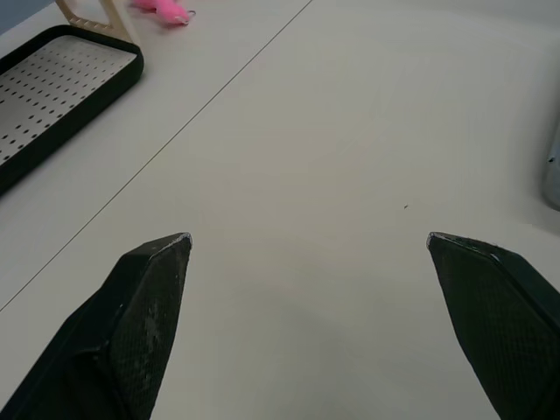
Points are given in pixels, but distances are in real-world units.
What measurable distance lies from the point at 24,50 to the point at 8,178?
227mm

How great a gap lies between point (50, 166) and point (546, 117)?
0.420 metres

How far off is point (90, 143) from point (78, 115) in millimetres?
29

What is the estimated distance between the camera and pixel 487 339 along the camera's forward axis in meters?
0.074

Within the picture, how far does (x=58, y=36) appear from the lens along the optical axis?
1.460 ft

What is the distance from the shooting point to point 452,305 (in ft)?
0.294

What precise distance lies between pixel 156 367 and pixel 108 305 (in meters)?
0.020

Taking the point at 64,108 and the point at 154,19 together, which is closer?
the point at 64,108

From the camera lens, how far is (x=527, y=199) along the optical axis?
205 millimetres

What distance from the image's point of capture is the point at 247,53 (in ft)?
1.237

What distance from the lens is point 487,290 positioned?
0.242 ft

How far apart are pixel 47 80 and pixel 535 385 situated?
509 millimetres

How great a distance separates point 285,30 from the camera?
0.392 metres

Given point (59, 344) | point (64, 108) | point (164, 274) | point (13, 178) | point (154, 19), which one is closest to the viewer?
point (59, 344)

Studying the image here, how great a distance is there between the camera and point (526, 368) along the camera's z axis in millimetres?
63

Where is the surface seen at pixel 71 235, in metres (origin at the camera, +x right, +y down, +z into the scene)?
(-0.168, 0.020, 0.268)

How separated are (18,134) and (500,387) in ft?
1.441

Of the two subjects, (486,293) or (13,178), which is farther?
(13,178)

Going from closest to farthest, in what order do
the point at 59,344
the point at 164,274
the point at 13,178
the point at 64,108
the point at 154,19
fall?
the point at 59,344
the point at 164,274
the point at 13,178
the point at 64,108
the point at 154,19

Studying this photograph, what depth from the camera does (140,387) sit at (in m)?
0.065

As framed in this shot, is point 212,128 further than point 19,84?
No

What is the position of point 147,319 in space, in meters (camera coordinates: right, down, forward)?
(-0.027, 0.022, 0.068)

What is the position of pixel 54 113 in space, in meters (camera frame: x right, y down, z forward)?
(-0.246, -0.105, 0.361)
